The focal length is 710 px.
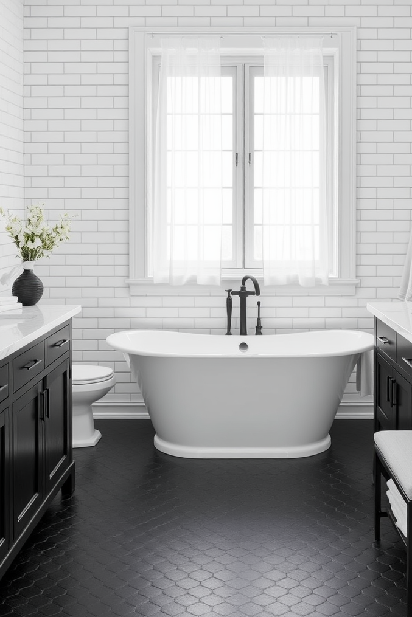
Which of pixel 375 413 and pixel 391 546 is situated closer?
pixel 391 546

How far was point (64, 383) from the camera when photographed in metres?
3.72

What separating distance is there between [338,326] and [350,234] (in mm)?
665

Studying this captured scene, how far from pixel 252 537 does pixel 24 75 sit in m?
3.53

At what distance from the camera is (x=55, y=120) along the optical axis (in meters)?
5.03

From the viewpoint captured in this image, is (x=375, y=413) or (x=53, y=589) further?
(x=375, y=413)

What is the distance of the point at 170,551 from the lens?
314 centimetres

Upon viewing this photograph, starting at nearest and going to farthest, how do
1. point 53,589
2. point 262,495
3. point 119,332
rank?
point 53,589 < point 262,495 < point 119,332

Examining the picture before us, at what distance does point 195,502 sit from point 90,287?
2022 millimetres

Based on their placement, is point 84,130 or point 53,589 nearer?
point 53,589

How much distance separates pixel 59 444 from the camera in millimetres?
3617

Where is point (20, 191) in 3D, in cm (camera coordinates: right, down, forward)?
(-130, -83, 503)

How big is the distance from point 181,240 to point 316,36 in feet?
5.65

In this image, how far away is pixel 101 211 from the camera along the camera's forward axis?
16.7 feet

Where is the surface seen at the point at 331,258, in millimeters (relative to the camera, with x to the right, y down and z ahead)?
(902, -364, 5045)

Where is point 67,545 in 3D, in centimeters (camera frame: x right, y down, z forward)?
(-61, 104, 322)

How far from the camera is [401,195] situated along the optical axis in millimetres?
4967

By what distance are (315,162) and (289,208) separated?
380 mm

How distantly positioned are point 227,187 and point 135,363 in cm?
153

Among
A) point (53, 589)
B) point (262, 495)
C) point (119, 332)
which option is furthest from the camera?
point (119, 332)

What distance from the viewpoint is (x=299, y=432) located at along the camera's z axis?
169 inches

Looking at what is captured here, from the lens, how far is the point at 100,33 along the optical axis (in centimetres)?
494

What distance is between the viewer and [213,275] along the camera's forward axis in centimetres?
499
